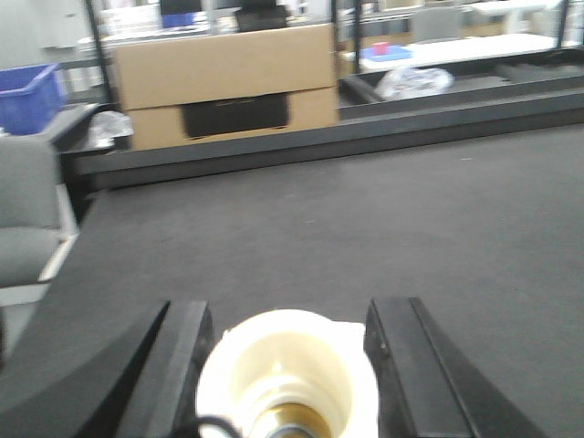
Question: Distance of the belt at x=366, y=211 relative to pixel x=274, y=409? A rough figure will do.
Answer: Just about 623mm.

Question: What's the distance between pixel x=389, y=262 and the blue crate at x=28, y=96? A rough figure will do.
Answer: Approximately 1351mm.

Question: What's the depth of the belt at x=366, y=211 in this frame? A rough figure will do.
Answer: That's 819mm.

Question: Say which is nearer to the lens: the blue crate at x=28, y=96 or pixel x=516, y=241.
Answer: Pixel x=516, y=241 is closer.

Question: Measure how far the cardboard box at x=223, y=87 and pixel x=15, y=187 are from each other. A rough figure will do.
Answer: 666mm or so.

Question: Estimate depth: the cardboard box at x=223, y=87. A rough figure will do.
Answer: About 985mm from the camera.

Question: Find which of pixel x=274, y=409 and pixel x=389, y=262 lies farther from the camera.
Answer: Farther: pixel x=389, y=262

